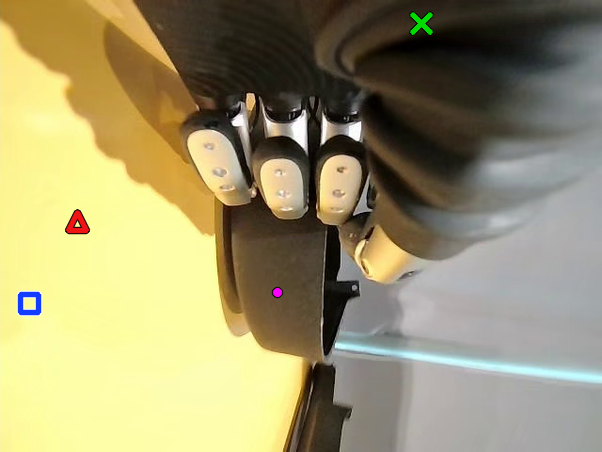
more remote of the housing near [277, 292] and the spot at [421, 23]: The housing near [277, 292]
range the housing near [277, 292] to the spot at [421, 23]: 12.1 cm
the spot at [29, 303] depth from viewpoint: 6.6 cm
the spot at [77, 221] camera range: 7.6 cm
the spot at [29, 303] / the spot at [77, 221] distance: 2.2 cm
